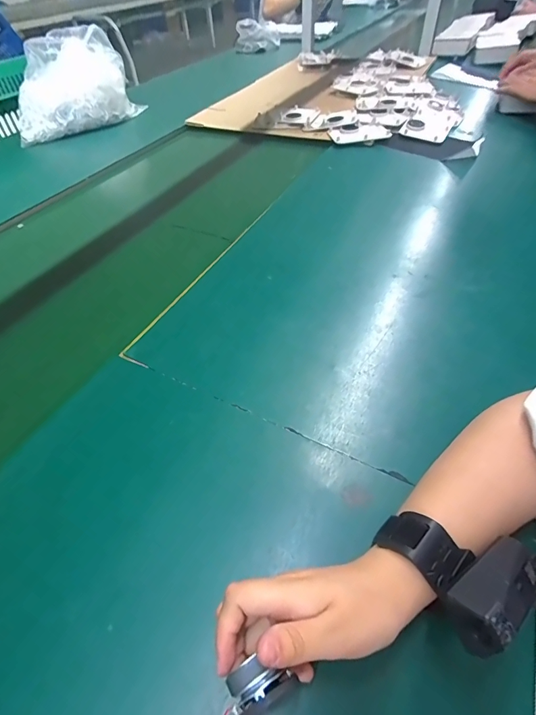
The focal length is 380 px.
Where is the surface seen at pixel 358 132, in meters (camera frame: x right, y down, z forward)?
(0.200, -0.496, 0.824)

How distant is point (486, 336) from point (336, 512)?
0.29m

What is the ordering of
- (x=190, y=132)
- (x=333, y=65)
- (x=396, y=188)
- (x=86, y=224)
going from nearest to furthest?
(x=396, y=188) < (x=86, y=224) < (x=190, y=132) < (x=333, y=65)

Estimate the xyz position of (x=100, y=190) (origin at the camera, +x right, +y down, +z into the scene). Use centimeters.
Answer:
(-37.1, -37.1, 82.3)

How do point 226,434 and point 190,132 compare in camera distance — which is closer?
point 226,434

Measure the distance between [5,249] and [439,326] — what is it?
74.9cm

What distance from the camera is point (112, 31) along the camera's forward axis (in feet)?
6.57

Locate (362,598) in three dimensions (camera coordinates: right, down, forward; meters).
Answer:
(0.057, 0.144, 0.232)

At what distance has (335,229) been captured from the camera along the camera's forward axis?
62.4 cm

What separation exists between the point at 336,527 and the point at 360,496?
0.112ft

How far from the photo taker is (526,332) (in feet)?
1.49

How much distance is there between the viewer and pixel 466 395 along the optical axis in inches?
15.80

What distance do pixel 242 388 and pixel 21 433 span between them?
0.33m

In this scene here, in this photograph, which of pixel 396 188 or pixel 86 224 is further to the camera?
pixel 86 224

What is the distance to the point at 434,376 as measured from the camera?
1.380 ft

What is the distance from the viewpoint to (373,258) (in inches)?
22.15

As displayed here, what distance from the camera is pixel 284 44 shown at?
1.50 meters

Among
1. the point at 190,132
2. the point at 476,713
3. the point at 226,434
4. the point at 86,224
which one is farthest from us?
the point at 190,132

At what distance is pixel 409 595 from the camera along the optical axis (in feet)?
0.79

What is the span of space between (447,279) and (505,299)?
74 mm

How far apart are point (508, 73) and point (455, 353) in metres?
0.90

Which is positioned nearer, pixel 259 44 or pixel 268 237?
pixel 268 237

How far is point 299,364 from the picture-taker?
0.43m
